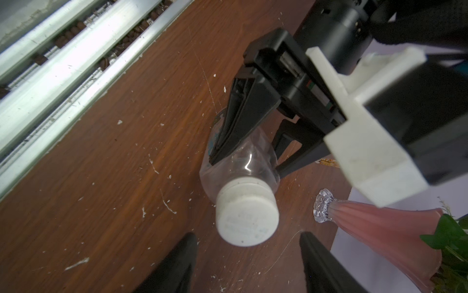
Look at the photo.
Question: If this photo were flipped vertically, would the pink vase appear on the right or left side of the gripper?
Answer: right

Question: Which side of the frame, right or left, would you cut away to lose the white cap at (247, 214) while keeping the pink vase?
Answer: left

